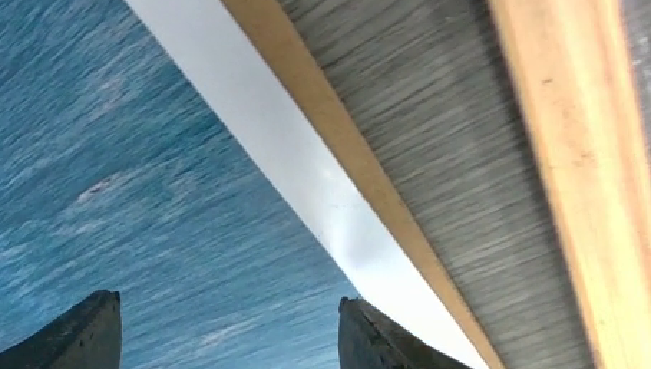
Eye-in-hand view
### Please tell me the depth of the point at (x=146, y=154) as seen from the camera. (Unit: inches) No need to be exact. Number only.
6

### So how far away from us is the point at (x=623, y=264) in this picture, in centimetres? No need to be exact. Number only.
15

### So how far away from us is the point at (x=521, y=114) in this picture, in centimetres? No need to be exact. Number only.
14

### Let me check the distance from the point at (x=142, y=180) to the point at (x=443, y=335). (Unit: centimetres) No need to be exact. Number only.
9

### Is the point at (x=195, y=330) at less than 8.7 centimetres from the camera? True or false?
False.

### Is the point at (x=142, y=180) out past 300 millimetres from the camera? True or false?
False.

